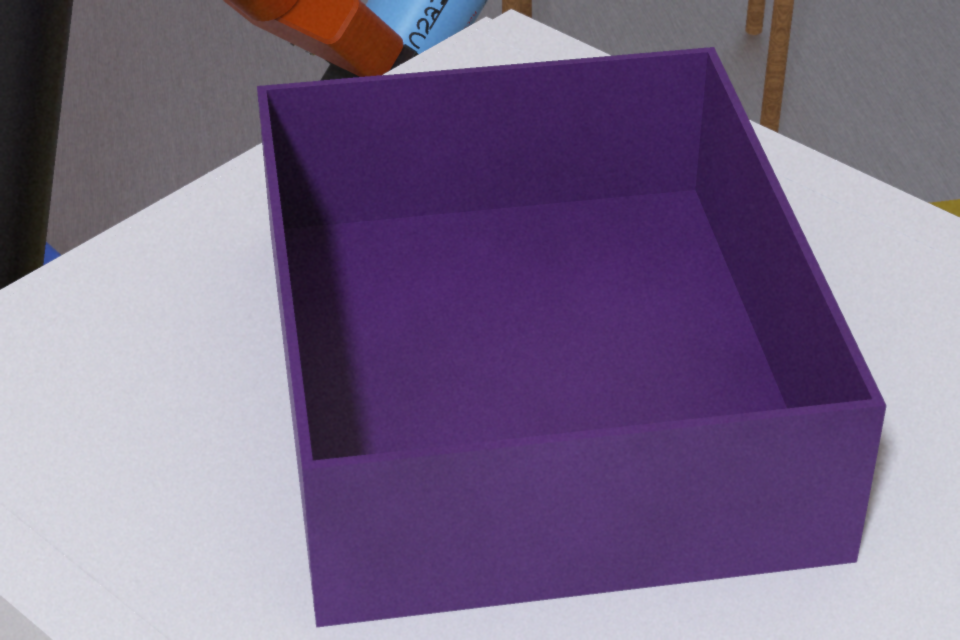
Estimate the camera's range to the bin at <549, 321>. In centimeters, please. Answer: 50.8cm
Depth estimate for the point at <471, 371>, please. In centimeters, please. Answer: 49.2cm
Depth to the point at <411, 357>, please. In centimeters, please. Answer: 49.7cm
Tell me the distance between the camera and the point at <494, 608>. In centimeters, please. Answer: 43.3cm
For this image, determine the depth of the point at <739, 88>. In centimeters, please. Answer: 291.3cm
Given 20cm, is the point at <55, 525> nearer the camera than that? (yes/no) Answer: no
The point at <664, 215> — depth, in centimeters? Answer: 54.6cm
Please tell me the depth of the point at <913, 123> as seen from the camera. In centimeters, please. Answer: 283.7cm
